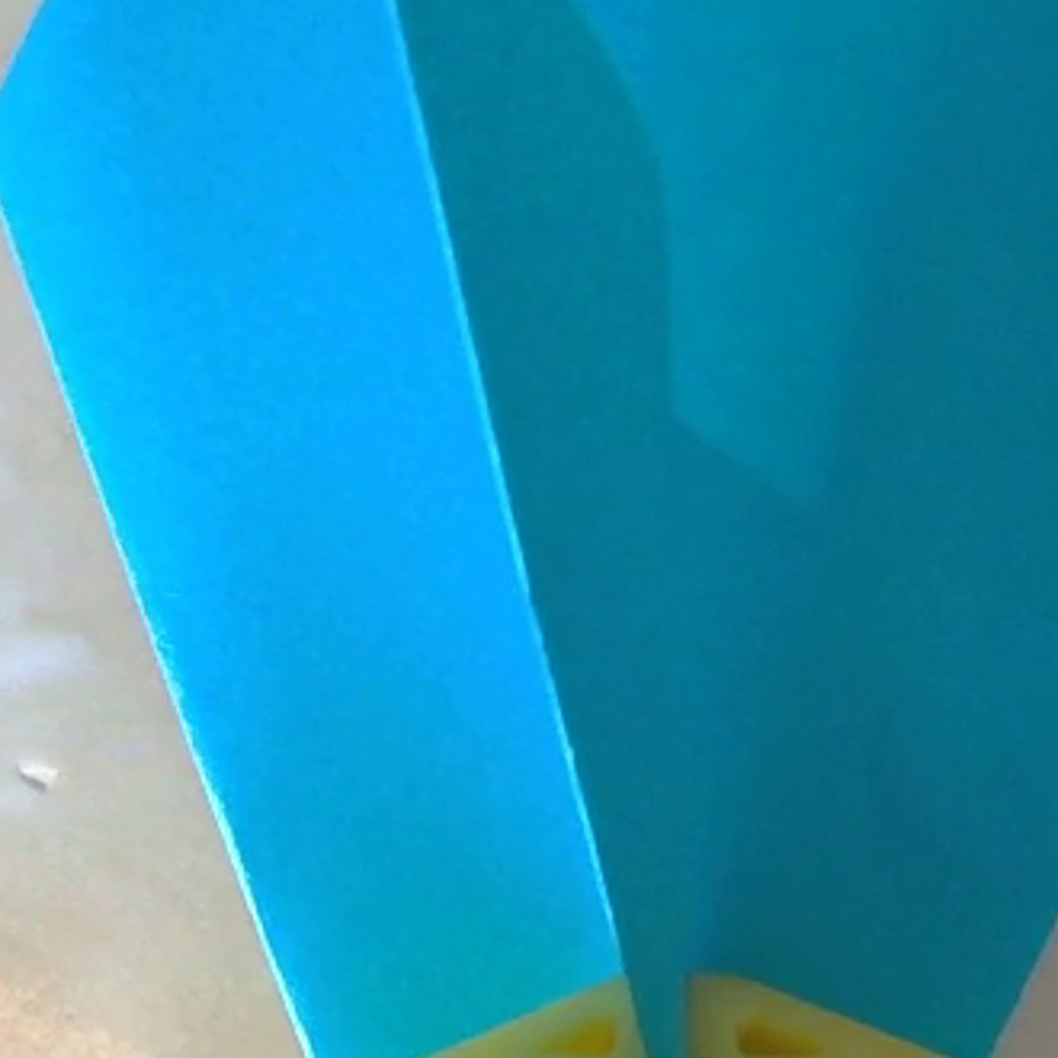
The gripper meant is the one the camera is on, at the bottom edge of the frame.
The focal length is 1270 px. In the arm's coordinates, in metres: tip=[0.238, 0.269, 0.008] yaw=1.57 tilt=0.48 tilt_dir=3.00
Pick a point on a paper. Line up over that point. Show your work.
Paper: pixel (924, 264)
Where the gripper would land: (676, 1041)
Error right in the image ≈ 0.018 m
Error up in the image ≈ 0.058 m
Image right, in the arm's axes = (cos(yaw), sin(yaw)) = (cos(1.57), sin(1.57)) = (0.001, 1.000)
Image up, in the arm's axes = (-sin(yaw), cos(yaw)) = (-1.000, 0.001)
Move = error right × image right + error up × image up = 0.018 × (0.001, 1.000) + 0.058 × (-1.000, 0.001) = (-0.058, 0.018) m
New position = tip + move = (0.238, 0.269) + (-0.058, 0.018) = (0.180, 0.287) m
Length of the move = √((-0.058)² + 0.018²) = 0.061 m
Lined up before moving (within 0.02 m)? 0.061 ≥ 0.02, so no
